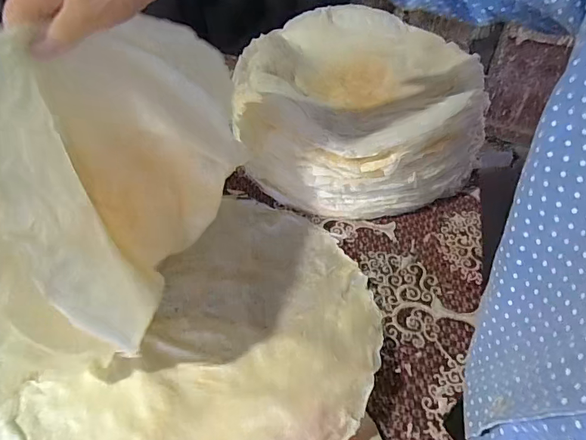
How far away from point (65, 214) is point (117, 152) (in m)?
0.076

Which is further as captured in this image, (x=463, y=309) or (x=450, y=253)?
(x=450, y=253)

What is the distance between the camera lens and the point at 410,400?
1.253ft

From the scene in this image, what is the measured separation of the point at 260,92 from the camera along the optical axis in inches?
20.14

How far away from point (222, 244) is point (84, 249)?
197 mm

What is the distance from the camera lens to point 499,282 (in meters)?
0.250

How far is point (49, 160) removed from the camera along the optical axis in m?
0.314

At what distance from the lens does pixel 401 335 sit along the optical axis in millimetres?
424

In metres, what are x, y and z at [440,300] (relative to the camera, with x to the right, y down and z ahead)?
(0.164, 0.088, 0.452)

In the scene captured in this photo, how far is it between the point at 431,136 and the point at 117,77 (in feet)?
1.086

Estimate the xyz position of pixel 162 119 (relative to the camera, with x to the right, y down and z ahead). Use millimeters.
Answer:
(-119, -93, 378)

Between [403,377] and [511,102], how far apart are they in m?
1.653

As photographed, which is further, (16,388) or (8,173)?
(16,388)

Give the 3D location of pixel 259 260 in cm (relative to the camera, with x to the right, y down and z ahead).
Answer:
(-3.9, 4.7, 49.2)

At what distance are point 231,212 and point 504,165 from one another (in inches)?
62.04

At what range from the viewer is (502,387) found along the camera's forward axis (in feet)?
0.748

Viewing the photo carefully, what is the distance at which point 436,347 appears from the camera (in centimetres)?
41.6

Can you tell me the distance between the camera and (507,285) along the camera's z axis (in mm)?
242

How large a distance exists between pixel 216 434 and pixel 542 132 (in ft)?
1.090

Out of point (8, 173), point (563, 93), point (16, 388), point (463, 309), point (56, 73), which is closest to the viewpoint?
point (563, 93)

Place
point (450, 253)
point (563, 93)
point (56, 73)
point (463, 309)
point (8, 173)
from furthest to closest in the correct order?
point (450, 253) > point (463, 309) > point (56, 73) > point (8, 173) > point (563, 93)

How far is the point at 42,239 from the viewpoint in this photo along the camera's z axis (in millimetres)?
289

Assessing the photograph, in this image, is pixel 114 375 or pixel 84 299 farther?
pixel 114 375
